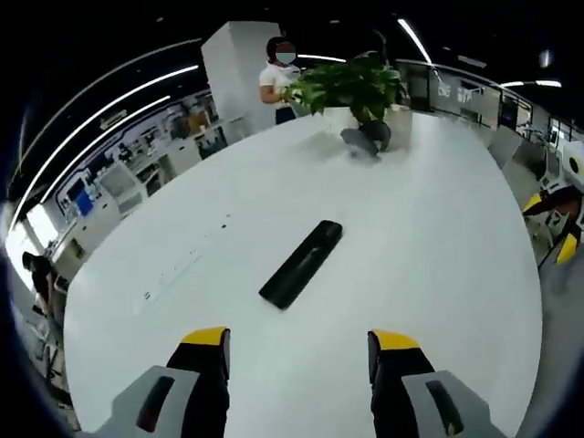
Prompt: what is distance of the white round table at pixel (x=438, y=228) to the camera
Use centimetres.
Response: I'd say 25.6 centimetres.

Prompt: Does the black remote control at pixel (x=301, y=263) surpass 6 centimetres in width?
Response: no

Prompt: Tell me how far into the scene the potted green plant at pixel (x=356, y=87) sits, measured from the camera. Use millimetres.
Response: That's 403 millimetres.

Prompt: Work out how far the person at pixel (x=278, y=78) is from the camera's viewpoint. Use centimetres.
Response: That's 100.4 centimetres.

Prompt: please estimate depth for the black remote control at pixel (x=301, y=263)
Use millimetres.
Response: Roughly 247 millimetres from the viewpoint.

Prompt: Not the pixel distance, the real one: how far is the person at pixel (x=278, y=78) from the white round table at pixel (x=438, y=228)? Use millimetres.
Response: Straight line: 1359 millimetres.

